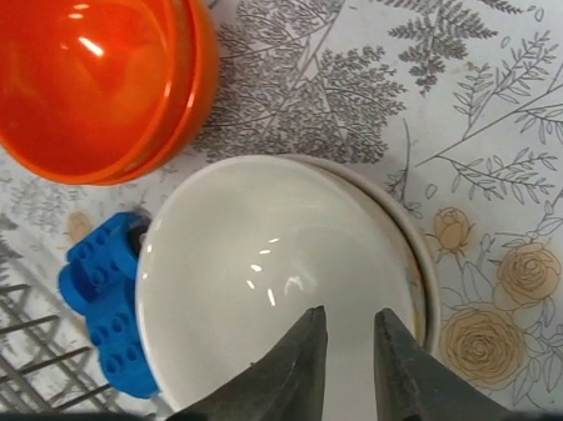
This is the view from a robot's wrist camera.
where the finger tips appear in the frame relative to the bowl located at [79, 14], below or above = Below.
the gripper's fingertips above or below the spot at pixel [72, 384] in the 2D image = Above.
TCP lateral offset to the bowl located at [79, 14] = Left by 12.6 centimetres.
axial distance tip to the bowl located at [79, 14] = 16.3 centimetres.
